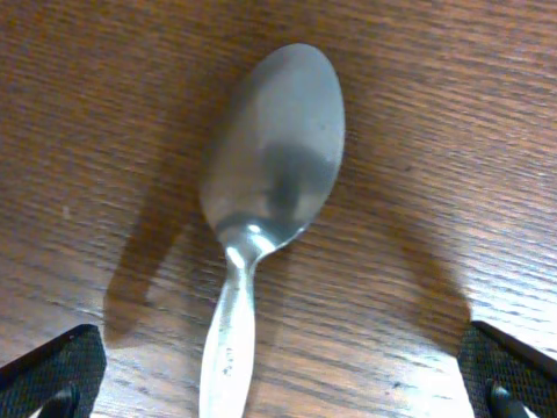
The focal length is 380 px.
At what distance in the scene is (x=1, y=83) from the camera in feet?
0.28

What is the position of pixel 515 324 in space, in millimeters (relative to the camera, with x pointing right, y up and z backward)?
(61, -30, -94)

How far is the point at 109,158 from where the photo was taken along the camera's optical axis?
3.52 inches

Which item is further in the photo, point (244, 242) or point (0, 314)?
point (0, 314)

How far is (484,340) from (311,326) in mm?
40

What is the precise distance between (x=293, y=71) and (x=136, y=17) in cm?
3.6

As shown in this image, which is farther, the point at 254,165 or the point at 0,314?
the point at 0,314

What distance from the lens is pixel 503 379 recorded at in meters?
0.08

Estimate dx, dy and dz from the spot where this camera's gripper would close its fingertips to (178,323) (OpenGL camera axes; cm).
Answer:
(-2.7, 0.4, -0.4)

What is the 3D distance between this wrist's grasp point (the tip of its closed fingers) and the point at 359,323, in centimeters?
2.1

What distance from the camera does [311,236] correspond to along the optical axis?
91mm

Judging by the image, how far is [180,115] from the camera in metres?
0.09

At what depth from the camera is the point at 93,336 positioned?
9.2cm

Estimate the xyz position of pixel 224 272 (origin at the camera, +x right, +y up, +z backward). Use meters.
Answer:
(-0.014, -0.016, -0.095)

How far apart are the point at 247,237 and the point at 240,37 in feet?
0.14

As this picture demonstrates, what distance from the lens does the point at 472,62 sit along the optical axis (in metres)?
0.08

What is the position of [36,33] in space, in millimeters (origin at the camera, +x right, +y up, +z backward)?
(-53, 39, -83)

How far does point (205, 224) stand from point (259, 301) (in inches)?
0.94

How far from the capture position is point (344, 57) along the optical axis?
0.08 m

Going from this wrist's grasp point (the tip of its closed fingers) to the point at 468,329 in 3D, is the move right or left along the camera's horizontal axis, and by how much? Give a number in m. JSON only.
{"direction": "right", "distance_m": 0.046}

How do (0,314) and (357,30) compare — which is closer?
(357,30)

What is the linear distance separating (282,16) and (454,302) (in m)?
0.08

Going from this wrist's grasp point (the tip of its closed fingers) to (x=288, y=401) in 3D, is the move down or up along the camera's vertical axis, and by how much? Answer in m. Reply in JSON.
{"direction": "down", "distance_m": 0.019}

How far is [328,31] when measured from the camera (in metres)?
0.08

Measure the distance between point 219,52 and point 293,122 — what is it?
0.02 m
